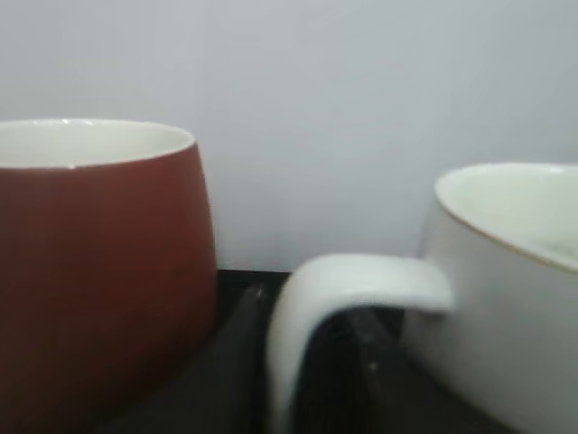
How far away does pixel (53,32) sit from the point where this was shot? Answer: 23.1 cm.
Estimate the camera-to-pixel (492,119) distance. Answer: 24.2 cm.
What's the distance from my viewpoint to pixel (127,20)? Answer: 22.9 cm.
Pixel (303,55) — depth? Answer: 23.3 cm.
